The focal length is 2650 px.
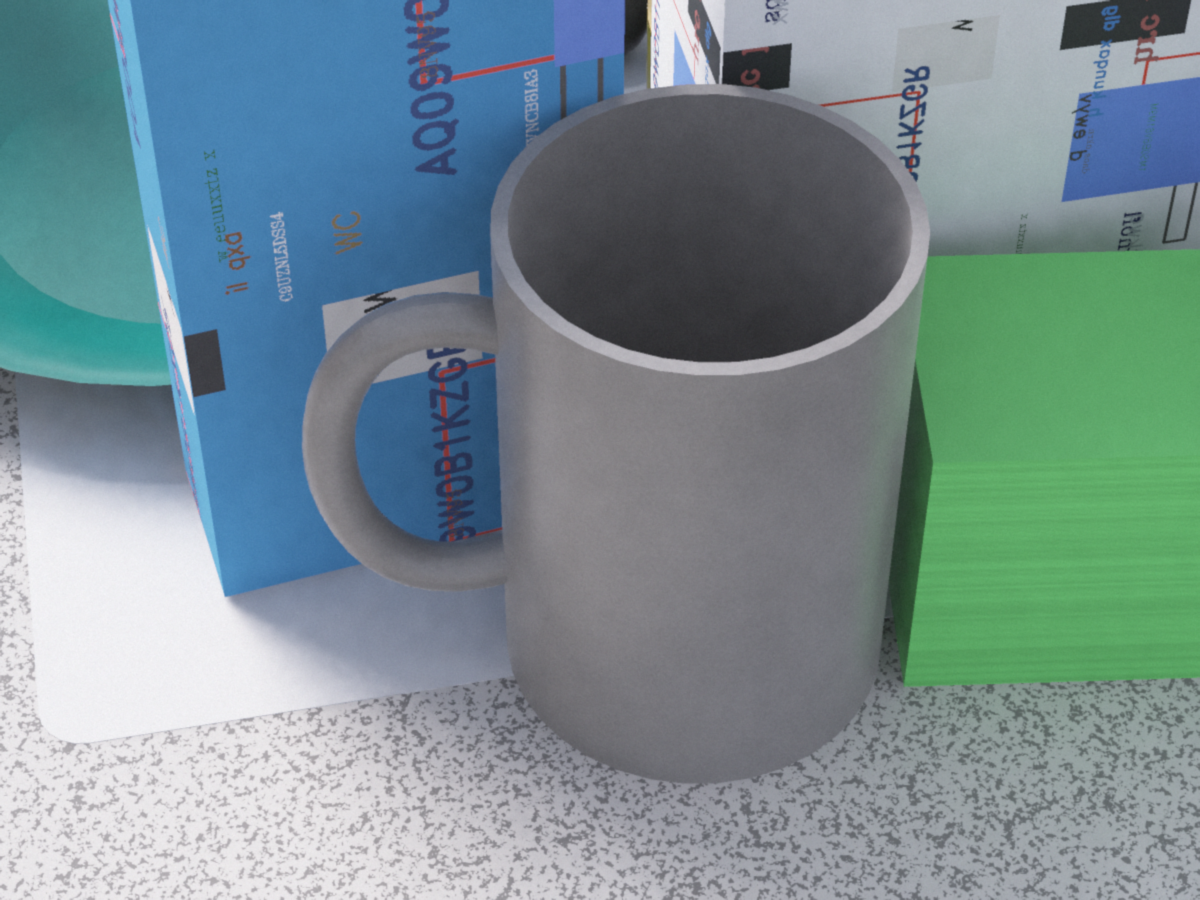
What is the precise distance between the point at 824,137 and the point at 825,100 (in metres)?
0.018

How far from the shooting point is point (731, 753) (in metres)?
0.511

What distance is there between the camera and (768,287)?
518mm

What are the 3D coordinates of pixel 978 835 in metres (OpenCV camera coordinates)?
(0.073, 0.074, 0.509)

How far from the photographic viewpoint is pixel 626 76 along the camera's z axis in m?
0.670

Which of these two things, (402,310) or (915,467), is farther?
(915,467)

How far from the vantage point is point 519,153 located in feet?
1.607

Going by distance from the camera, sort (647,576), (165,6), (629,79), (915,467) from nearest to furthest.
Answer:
(165,6), (647,576), (915,467), (629,79)

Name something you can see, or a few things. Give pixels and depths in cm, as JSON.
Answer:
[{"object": "mug", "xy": [671, 478], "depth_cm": 45.5}]

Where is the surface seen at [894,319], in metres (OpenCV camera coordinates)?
(0.050, -0.022, 0.448)

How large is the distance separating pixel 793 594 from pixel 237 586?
0.129m

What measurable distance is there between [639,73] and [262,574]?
0.190 m

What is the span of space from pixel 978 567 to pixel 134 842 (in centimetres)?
17.0

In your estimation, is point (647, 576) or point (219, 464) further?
point (219, 464)

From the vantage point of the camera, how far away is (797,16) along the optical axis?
0.484 m

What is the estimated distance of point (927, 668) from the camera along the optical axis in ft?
1.737

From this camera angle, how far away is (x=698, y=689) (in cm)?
49.6

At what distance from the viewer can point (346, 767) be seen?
52.0 cm
